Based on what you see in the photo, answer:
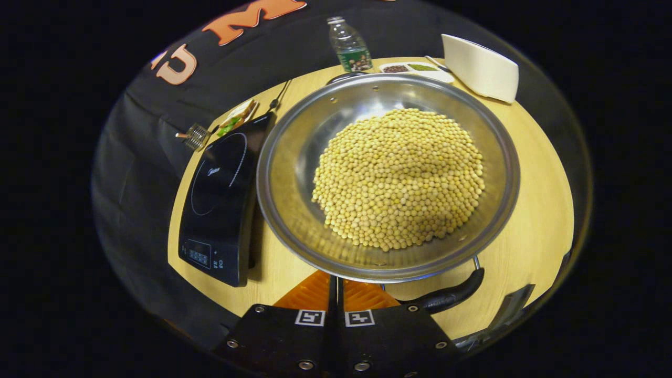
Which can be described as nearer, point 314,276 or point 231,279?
point 314,276

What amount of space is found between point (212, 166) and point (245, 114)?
0.230m

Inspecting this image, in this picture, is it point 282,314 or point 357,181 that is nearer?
point 282,314

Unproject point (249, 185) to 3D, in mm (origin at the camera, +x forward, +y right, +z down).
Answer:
(211, -121, -13)

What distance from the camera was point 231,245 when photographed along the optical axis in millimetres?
177

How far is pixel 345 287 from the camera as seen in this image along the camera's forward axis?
0.096 metres

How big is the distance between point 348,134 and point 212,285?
40.5 centimetres

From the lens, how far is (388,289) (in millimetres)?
146

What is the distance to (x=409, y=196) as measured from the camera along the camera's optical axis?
0.159 m

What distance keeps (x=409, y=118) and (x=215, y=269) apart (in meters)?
0.360

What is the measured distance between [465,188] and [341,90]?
210 mm

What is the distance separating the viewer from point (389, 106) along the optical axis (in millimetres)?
205

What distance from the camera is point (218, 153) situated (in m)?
0.289

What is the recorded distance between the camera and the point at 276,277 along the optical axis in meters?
0.191

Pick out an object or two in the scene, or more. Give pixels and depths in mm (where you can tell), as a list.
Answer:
- water bottle [349,44]
- white toaster [480,65]
- induction cooktop [218,194]: 226 mm
- table [530,210]

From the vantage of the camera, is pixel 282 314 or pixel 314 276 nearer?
pixel 282 314

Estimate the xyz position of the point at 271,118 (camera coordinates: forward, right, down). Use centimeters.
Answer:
(27.3, -12.4, -16.1)

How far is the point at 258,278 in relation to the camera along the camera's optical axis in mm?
198
